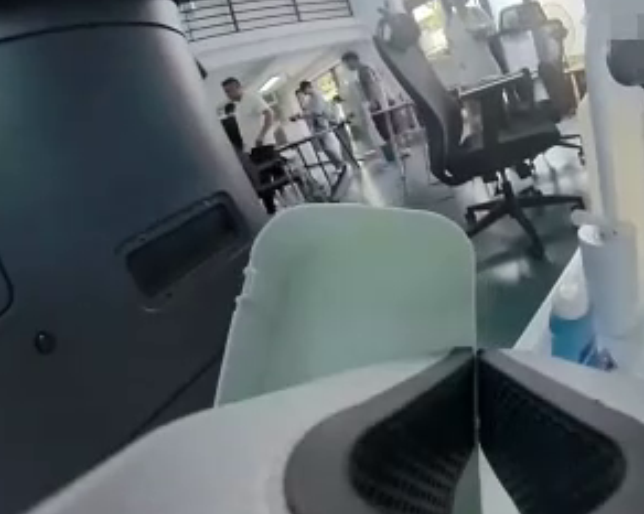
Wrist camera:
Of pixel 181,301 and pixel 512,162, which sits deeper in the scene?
Pixel 512,162

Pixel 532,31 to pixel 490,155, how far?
Approximately 131.6cm

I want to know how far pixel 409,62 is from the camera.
Approximately 117.2cm

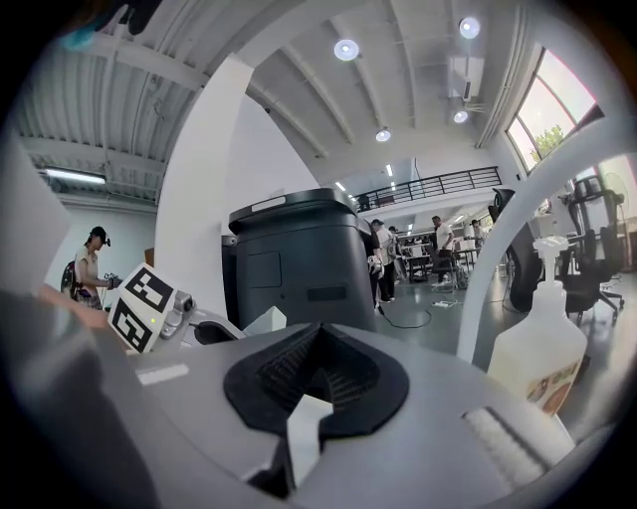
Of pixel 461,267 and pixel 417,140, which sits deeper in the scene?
Pixel 417,140

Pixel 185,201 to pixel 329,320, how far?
Approximately 63.9cm

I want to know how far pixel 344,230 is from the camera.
Approximately 48.3cm

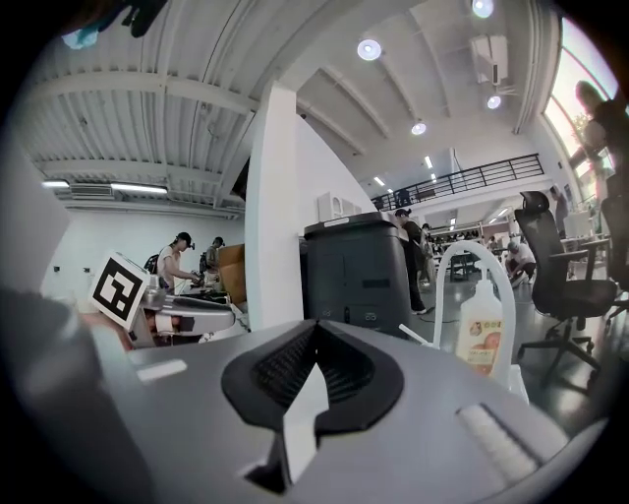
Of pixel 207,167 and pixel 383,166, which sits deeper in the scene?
Pixel 383,166

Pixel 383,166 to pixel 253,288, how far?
Approximately 634.0cm

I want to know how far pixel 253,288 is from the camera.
Approximately 70.5cm

